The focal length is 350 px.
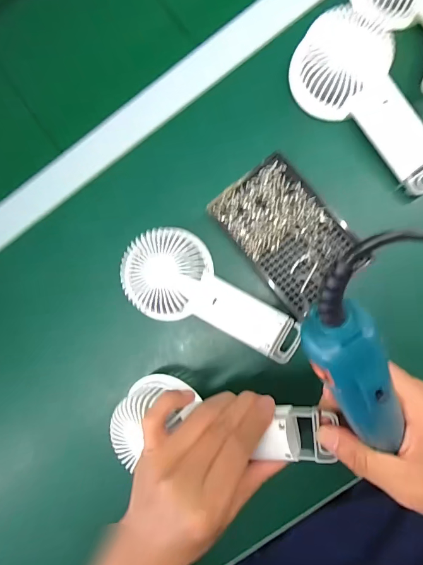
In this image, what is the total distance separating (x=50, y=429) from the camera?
19.95 inches

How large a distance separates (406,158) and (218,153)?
235 mm

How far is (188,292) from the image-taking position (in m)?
0.32

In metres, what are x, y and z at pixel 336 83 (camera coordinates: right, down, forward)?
(0.114, -0.182, 0.320)

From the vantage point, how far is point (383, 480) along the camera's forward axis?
22.2 centimetres

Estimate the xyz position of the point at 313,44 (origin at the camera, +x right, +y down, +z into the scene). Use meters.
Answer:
(0.093, -0.217, 0.319)

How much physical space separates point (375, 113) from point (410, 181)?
69 mm

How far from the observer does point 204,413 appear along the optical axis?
25.8 cm

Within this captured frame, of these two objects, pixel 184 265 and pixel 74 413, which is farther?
pixel 74 413

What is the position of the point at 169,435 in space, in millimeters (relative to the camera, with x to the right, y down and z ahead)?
(-30, 110, 252)

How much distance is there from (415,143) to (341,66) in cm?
9.6

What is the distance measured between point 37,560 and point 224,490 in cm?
44.4

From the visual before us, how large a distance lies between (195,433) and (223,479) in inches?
1.45

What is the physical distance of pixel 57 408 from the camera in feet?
1.72

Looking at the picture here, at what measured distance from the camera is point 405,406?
22.0 cm

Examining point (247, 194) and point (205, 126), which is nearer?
point (247, 194)

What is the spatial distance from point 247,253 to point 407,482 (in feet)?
0.70

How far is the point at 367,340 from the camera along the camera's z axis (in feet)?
0.51

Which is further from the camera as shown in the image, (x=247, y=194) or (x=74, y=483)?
(x=74, y=483)

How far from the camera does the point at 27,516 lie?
481 mm

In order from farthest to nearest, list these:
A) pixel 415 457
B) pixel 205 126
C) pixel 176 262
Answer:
pixel 205 126
pixel 176 262
pixel 415 457

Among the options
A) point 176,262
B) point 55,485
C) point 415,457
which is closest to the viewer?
point 415,457

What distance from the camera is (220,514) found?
22.0 cm
